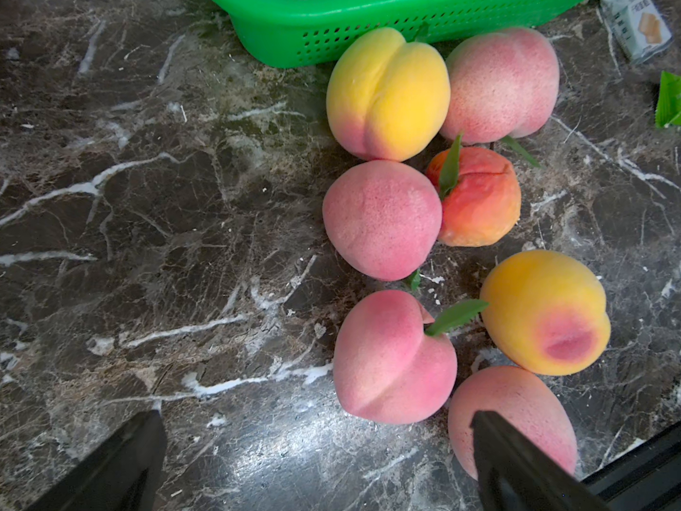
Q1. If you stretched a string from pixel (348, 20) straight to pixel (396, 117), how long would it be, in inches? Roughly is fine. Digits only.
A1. 2

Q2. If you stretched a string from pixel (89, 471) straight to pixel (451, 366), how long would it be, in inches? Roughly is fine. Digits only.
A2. 7

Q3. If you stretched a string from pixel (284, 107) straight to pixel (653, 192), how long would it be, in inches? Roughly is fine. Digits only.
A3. 15

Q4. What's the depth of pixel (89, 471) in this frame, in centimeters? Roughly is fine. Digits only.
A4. 7

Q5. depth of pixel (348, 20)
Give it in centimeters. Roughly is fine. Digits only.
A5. 17

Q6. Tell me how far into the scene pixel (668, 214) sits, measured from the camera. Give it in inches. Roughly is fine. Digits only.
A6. 14

